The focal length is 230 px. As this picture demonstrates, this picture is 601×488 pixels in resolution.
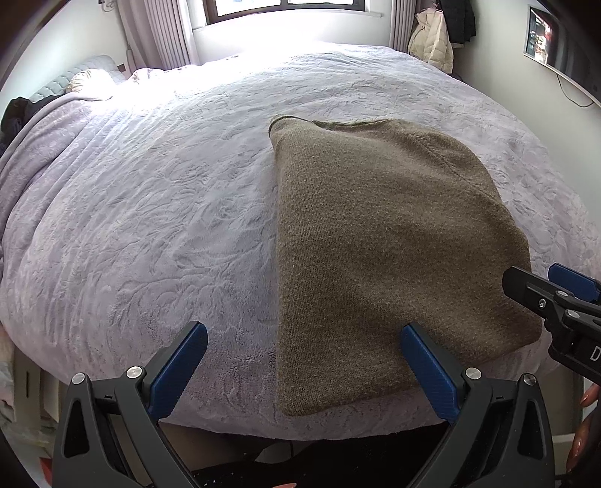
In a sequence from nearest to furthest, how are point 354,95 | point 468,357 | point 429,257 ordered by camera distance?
point 468,357 → point 429,257 → point 354,95

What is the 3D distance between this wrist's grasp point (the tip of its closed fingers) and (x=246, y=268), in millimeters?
68

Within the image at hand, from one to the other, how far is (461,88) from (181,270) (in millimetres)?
813

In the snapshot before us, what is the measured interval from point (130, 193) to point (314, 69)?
24.54 inches

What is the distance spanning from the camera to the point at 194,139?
342 mm

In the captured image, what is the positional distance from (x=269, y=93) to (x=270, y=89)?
32 mm

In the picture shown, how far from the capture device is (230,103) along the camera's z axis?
0.431 meters

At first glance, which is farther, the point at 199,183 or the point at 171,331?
the point at 199,183

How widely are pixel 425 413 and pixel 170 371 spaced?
0.484ft

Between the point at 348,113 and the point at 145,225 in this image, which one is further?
the point at 348,113

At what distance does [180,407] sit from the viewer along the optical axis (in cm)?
12.5

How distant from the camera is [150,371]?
0.064 meters

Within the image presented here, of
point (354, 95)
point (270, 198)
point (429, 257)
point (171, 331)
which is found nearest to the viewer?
point (429, 257)

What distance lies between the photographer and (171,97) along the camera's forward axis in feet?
2.013

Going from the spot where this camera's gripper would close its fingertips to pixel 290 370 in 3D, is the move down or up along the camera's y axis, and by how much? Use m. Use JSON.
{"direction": "down", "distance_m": 0.023}

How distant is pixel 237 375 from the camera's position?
135mm

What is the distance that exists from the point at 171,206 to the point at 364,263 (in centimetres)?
22.8

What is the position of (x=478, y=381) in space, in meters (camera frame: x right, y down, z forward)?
(0.062, 0.044, 0.055)

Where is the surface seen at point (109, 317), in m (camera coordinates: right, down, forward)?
(-0.185, 0.059, 0.160)

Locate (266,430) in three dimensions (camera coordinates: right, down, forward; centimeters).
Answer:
(-2.3, 11.5, 12.0)

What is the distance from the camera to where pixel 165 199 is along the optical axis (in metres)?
0.250

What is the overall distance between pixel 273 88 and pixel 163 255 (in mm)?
488

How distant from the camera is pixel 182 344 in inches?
3.42

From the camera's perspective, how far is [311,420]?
11.8 centimetres

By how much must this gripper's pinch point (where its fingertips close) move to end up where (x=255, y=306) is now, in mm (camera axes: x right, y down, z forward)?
(-33, 1, 28)

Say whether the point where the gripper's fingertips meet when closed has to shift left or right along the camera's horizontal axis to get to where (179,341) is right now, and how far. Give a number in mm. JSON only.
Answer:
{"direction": "left", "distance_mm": 54}

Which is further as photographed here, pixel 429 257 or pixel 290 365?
pixel 429 257
